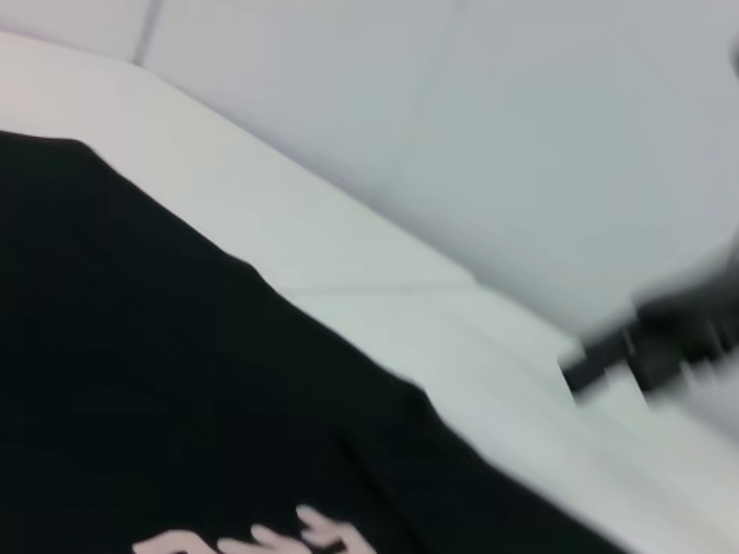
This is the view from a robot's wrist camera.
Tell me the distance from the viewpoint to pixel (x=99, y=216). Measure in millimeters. Approx. 623 millimeters
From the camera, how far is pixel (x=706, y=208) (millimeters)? Approx. 822 millimeters
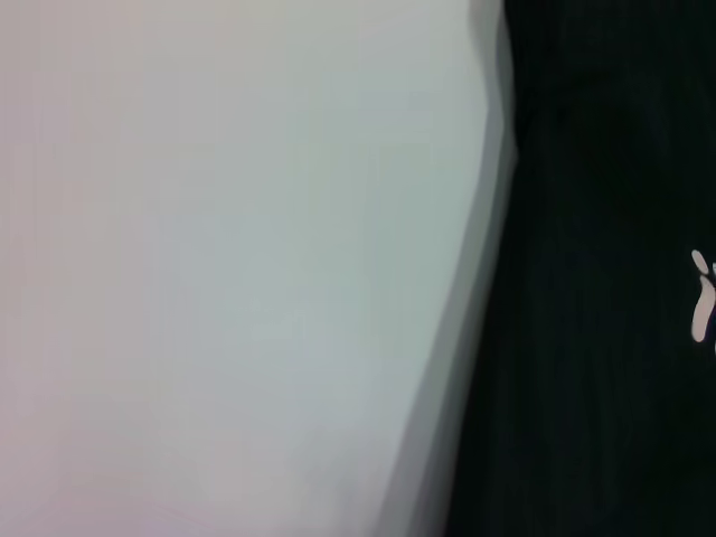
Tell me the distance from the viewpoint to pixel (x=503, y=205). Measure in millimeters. Approx. 267 millimeters
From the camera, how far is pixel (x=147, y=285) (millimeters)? Approx. 172 millimeters
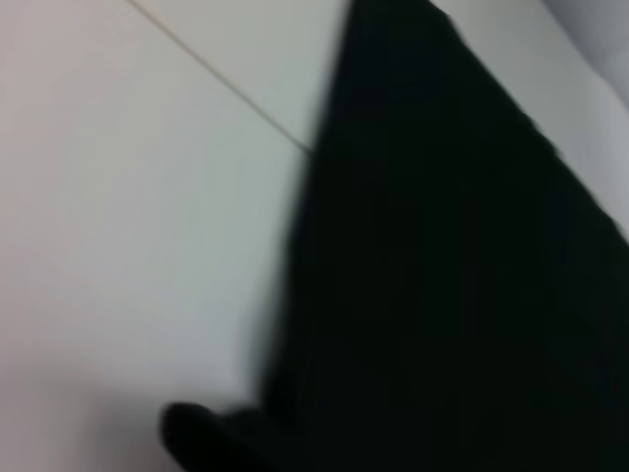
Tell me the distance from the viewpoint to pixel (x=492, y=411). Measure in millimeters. Approx. 386 millimeters
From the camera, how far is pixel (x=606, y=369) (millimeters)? Approx. 526 millimeters
